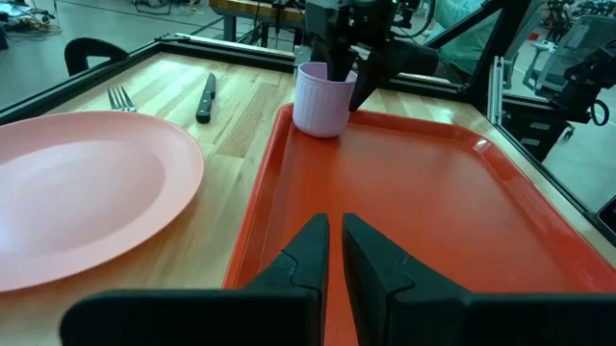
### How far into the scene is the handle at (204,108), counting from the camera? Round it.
About 48 centimeters.

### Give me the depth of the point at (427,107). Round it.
About 67 centimeters.

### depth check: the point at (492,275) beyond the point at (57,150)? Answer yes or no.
No.

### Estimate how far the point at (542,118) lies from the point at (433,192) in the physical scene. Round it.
About 52 centimeters.

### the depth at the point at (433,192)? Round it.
About 40 centimeters.

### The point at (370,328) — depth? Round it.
About 8 centimeters.

